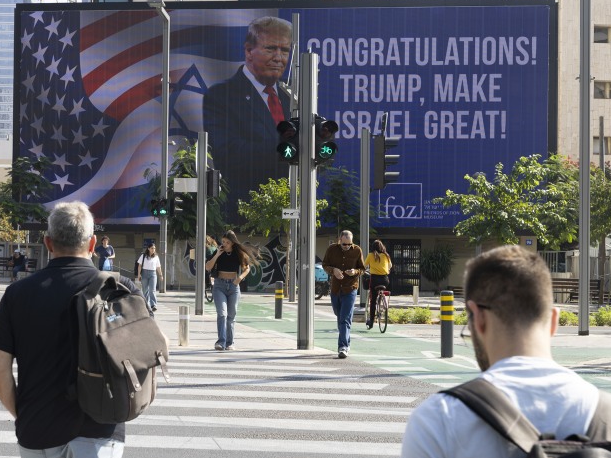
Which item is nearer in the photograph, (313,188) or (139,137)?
(313,188)

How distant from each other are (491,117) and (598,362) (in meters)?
40.1

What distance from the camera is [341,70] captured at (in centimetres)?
5680

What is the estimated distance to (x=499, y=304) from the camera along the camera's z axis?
265 cm

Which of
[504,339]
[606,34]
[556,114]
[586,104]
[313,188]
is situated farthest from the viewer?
[606,34]

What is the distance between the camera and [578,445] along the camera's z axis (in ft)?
7.78

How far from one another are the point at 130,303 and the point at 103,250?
79.0 feet

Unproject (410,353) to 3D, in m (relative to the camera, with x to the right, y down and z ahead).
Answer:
(1.61, 1.91, 18.52)

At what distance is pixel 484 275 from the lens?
269 cm

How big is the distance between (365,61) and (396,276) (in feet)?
33.7

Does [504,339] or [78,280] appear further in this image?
[78,280]

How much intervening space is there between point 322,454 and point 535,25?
1937 inches

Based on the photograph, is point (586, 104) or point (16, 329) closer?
point (16, 329)

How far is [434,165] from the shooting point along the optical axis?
56.2 m

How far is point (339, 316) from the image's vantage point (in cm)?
1693

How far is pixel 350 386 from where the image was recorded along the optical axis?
43.9 feet

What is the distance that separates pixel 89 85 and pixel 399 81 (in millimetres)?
14871

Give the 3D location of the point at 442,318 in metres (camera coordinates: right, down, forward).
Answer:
(2.01, 1.31, 17.69)

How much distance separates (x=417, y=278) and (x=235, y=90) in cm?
1239

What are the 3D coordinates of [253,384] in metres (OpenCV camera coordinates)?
(-0.58, 1.74, 13.49)

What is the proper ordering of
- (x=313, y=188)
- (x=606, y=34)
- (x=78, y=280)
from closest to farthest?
(x=78, y=280)
(x=313, y=188)
(x=606, y=34)

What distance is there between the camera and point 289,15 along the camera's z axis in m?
57.0

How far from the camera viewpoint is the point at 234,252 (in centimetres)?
1736
